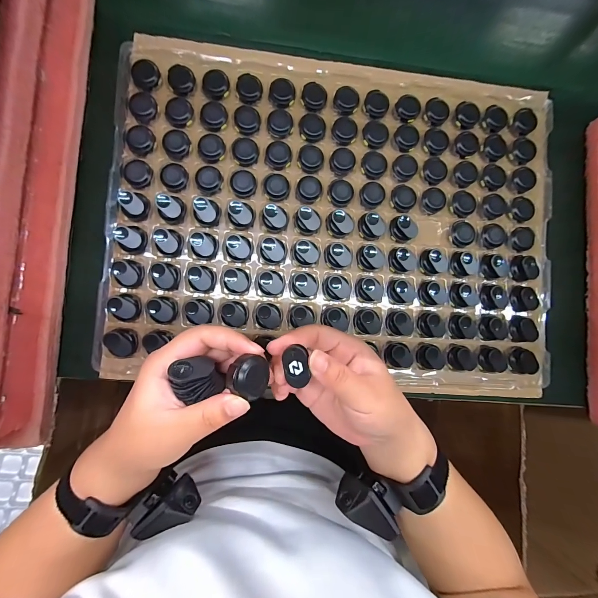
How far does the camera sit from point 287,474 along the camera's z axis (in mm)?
324

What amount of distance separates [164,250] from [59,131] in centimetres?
14.9

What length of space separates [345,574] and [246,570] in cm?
7.0

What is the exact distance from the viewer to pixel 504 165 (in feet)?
1.158

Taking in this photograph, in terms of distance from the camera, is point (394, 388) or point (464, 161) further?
point (464, 161)

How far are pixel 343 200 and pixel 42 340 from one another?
34.4 cm

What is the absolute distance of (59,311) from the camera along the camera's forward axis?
0.302 metres

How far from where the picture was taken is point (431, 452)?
250 millimetres

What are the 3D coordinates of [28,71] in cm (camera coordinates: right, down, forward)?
(-21.9, -18.5, 23.5)

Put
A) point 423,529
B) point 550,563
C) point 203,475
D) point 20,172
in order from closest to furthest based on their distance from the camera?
point 20,172 < point 423,529 < point 203,475 < point 550,563

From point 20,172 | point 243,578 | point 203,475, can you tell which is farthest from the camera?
point 203,475

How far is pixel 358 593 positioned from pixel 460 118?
468 millimetres

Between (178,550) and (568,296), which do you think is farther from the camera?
(568,296)

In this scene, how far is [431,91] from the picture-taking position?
347 millimetres

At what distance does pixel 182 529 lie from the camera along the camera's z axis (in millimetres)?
237

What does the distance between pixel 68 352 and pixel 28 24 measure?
290mm

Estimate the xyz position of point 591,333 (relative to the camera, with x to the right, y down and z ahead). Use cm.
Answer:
(35.7, 4.2, 35.4)

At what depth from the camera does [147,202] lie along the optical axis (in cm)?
31.4

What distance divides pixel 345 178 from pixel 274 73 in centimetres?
14.1

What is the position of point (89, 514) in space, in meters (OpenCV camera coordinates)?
(-0.157, 0.161, 0.217)

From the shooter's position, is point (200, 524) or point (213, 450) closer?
point (200, 524)

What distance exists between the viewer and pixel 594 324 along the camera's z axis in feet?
1.147

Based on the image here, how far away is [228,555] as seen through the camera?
0.703 ft
